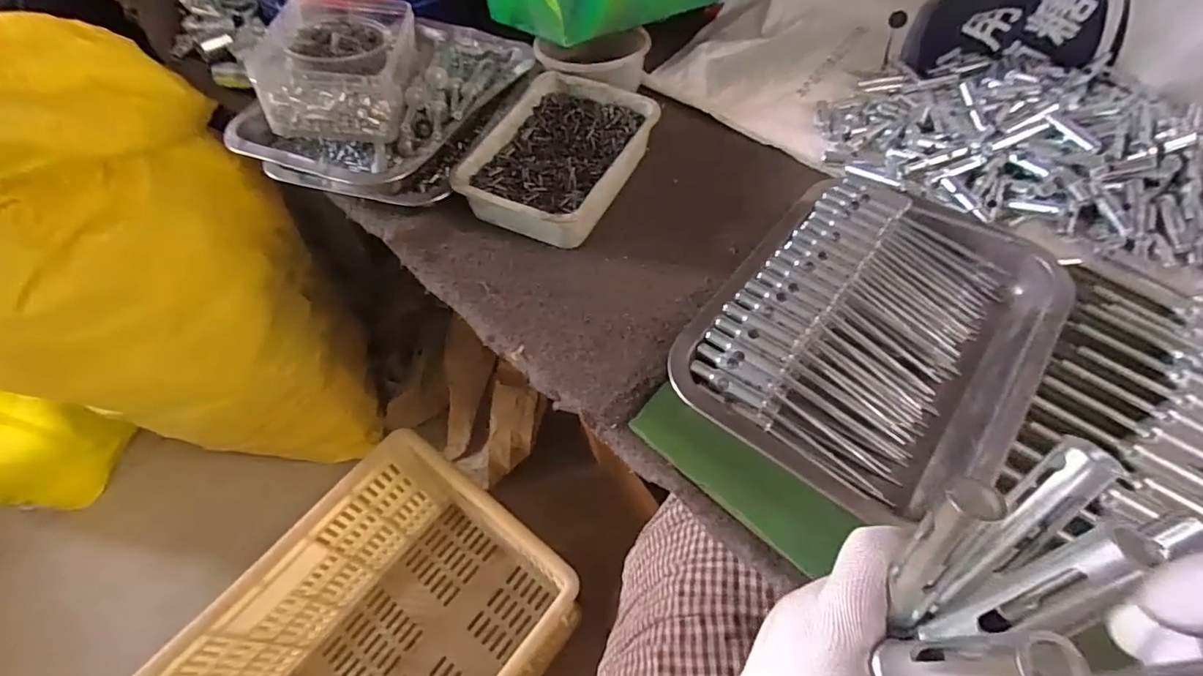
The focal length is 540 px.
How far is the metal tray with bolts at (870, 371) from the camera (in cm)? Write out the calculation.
Opposite edges: (714, 294), (996, 482)
Real size ≈ 22.7 cm
Size in the image = √((996 - 714)² + (482 - 294)²) = 339 px
Depth = focal length × real size / size in the image = 540 × 22.7 / 339 = 36.2 cm
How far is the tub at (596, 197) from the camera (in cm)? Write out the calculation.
Opposite edges: (606, 83), (502, 228)
Real size ≈ 15.7 cm
Size in the image = √((606 - 502)² + (228 - 83)²) = 178 px
Depth = focal length × real size / size in the image = 540 × 15.7 / 178 = 47.6 cm
